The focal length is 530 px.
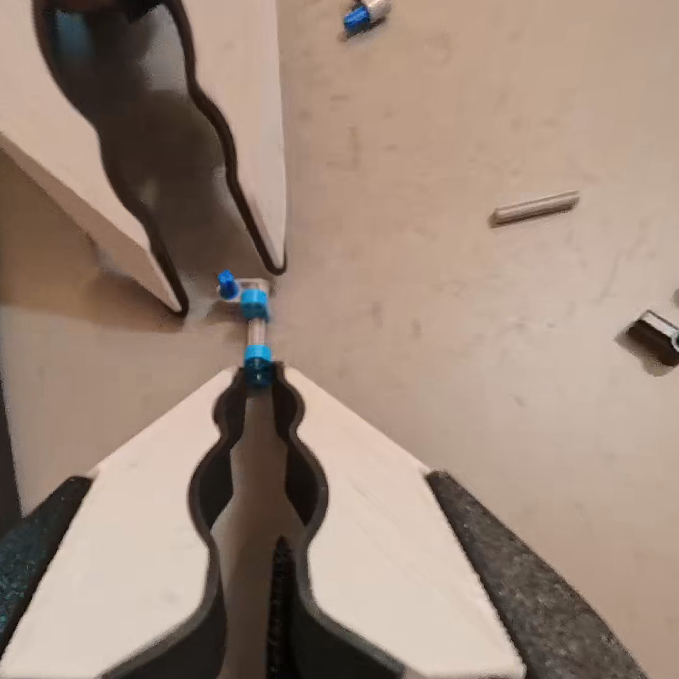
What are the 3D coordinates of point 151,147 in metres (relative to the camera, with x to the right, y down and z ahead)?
(-0.066, -0.064, 0.190)

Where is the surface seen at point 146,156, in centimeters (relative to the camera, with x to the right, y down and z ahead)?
(-6.8, -6.1, 18.8)

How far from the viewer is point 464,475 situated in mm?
145

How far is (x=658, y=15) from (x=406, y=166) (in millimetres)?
94

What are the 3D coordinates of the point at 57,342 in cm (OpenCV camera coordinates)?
(-9.0, 0.2, 16.0)

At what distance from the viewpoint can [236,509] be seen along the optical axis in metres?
0.140

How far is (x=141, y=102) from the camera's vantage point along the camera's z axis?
19.8 centimetres

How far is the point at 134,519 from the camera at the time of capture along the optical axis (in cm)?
7.8

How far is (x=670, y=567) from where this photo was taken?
136 mm

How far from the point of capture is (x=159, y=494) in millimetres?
84

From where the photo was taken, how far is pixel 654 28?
204 millimetres

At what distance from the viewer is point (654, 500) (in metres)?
0.142

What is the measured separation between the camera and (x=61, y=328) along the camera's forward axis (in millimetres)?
162
